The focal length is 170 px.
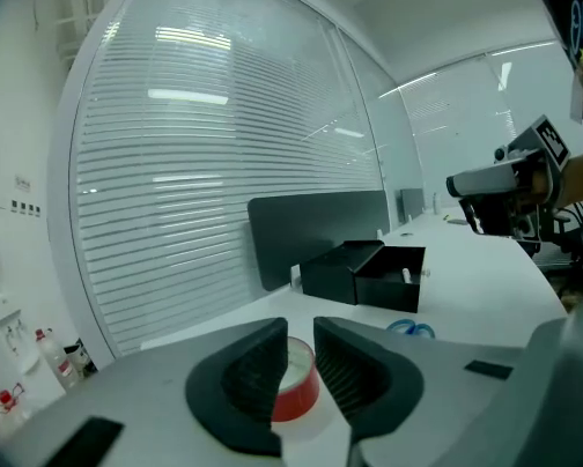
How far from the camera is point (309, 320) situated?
30.6 cm

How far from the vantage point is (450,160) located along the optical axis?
4.435ft

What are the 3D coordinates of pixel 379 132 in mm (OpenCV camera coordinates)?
(570, -658, 953)

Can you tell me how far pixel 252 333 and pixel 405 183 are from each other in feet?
4.98

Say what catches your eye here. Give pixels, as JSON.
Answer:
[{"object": "tape", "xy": [299, 397]}]

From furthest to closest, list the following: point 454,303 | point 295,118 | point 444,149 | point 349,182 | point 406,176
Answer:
1. point 444,149
2. point 406,176
3. point 349,182
4. point 295,118
5. point 454,303

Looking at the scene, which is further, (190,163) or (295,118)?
(295,118)

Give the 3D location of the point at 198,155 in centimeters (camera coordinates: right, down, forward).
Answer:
(-21.5, -17.8, 35.5)

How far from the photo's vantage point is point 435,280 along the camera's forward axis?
12.78 inches

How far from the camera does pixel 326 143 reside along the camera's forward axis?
2.078ft

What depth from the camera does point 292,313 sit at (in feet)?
1.12

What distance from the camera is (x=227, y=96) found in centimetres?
39.2

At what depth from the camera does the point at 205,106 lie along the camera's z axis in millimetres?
358

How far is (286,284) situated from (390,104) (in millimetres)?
1725

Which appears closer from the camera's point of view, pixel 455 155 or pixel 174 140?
pixel 174 140

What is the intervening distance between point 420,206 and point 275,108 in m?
1.53

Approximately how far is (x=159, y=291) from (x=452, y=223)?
1.30 metres

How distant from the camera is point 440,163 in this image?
56.90 inches
